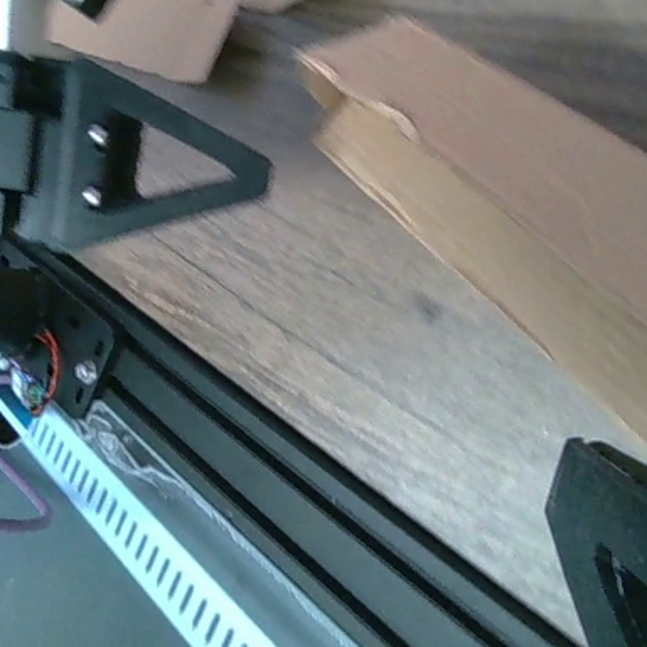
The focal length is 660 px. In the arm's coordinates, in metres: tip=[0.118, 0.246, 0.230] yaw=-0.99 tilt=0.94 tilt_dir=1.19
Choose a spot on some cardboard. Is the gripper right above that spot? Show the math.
Cardboard: at (636, 275)
Where the gripper would land: (591, 453)
Error right in the picture ≈ 0.040 m
Error up in the picture ≈ 0.046 m
Picture right, in the arm's axes = (cos(yaw), sin(yaw)) = (cos(-0.99), sin(-0.99)) = (0.549, -0.836)
Picture up, in the arm's axes = (-sin(yaw), cos(yaw)) = (0.836, 0.549)
Move = error right × picture right + error up × picture up = 0.040 × (0.549, -0.836) + 0.046 × (0.836, 0.549) = (0.060, -0.008) m
Goal = tip + move = (0.118, 0.246) + (0.060, -0.008) = (0.178, 0.238) m
Distance to move = √(0.060² + (-0.008)²) = 0.061 m
Lined up (within 0.02 m)? 0.061 ≥ 0.02, so no
